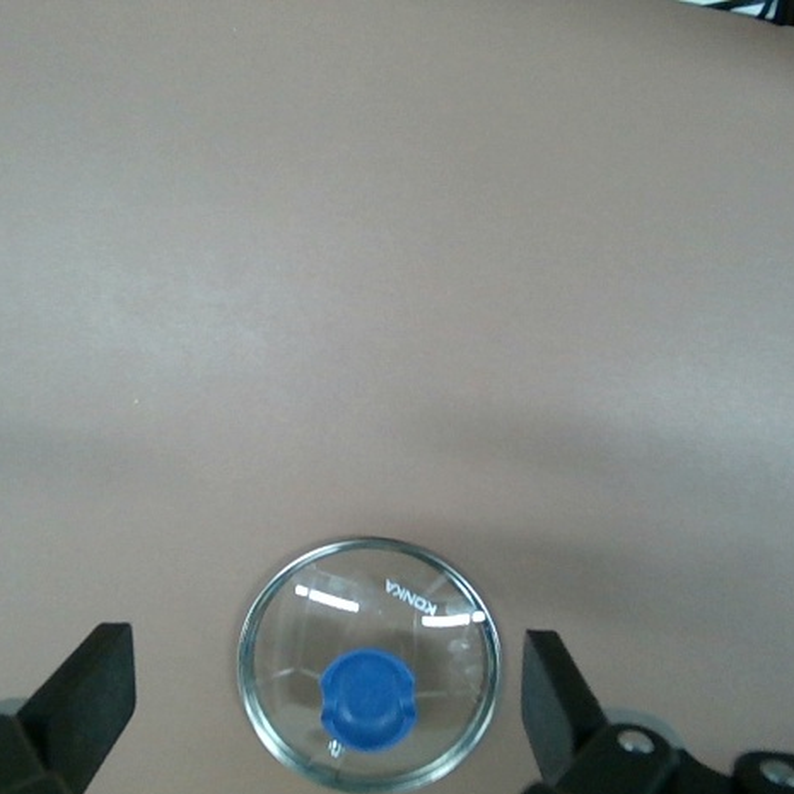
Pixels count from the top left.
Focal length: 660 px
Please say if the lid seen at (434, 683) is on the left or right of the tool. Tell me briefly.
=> Measured against the claw, the lid seen at (434, 683) lies right.
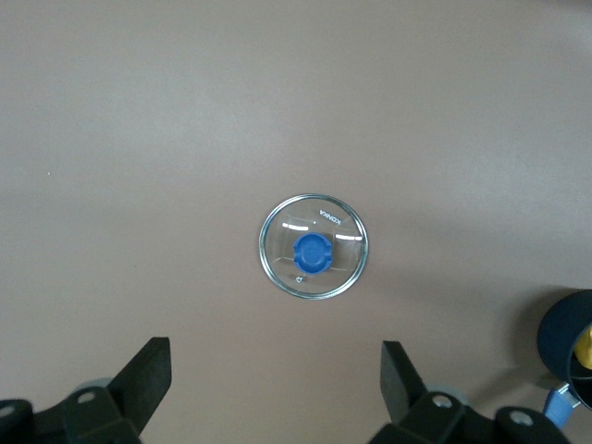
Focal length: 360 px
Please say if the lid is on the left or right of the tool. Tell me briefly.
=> Measured against the claw, the lid lies right.
